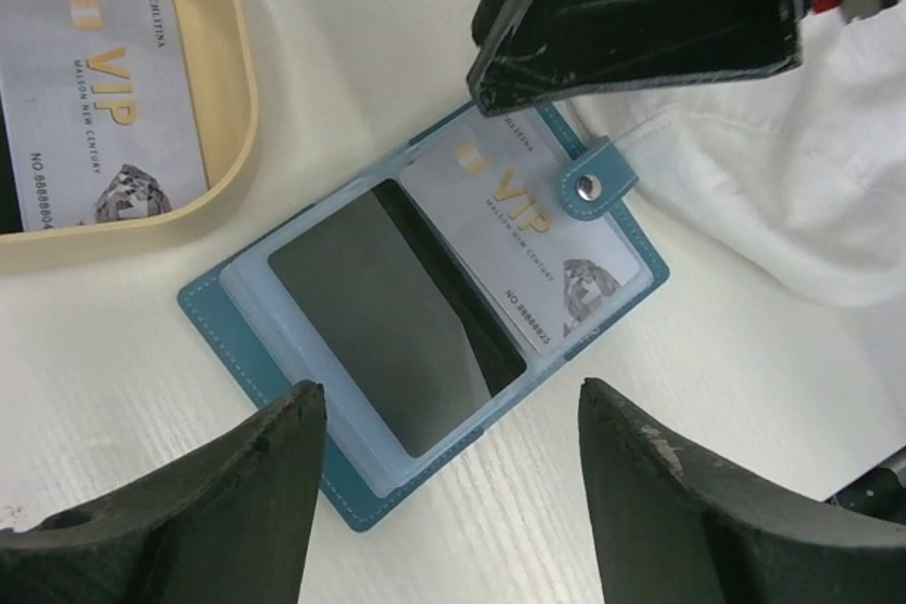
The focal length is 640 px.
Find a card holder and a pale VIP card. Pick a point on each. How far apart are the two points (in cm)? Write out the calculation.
Card holder: at (433, 284), depth ≈ 22.8 cm
Pale VIP card: at (85, 36), depth ≈ 20.9 cm
Offset in the image plane ≈ 14.0 cm
Depth offset = 22.8 − 20.9 = 1.9 cm
Distance = √(offset in the image plane² + depth offset²) = √(14.0² + 1.9²) = 14.1 cm
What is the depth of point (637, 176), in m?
0.241
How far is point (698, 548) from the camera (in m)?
0.076
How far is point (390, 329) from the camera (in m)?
0.222
